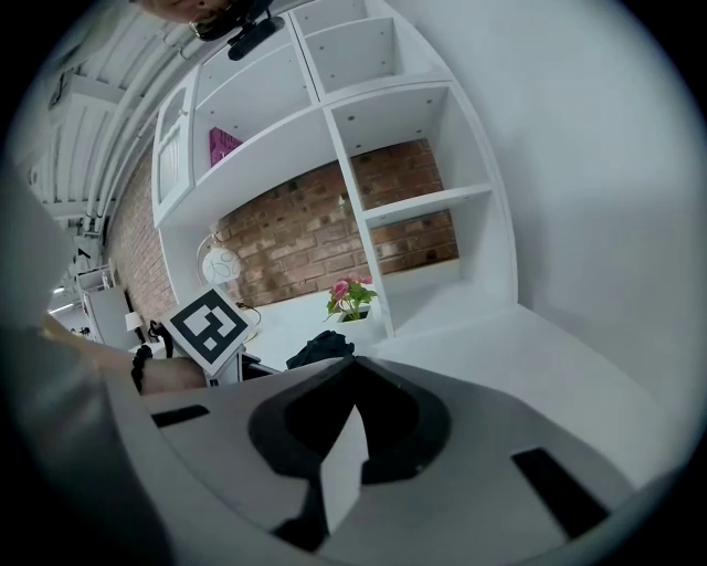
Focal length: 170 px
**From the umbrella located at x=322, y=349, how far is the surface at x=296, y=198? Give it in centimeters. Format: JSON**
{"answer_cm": 60.6}

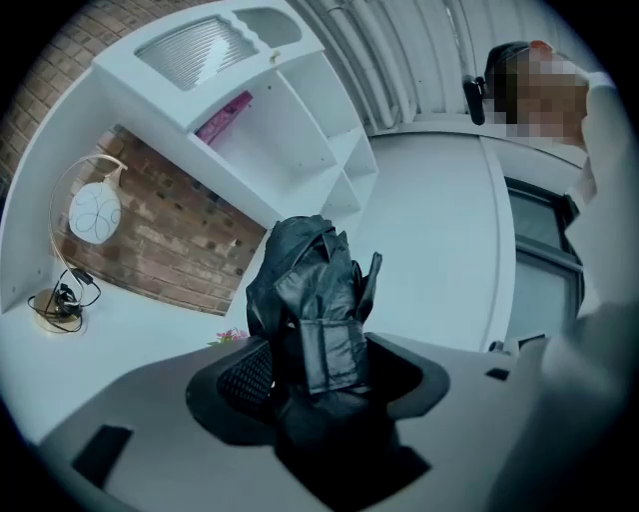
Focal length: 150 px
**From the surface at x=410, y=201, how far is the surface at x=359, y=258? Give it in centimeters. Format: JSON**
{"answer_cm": 50.5}

